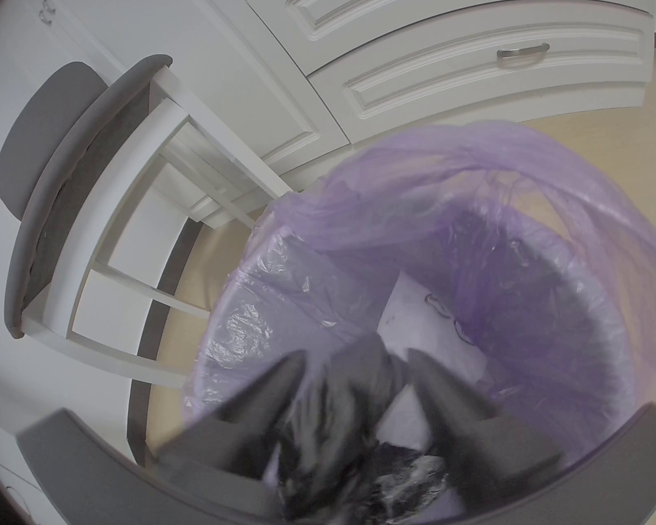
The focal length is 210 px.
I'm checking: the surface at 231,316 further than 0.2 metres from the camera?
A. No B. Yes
A
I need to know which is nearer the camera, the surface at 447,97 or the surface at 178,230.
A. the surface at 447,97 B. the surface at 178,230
A
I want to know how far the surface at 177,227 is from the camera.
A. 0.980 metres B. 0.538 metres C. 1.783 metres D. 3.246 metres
A
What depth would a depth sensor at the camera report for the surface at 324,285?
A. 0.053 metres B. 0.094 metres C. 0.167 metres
C
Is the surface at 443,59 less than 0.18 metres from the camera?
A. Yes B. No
B
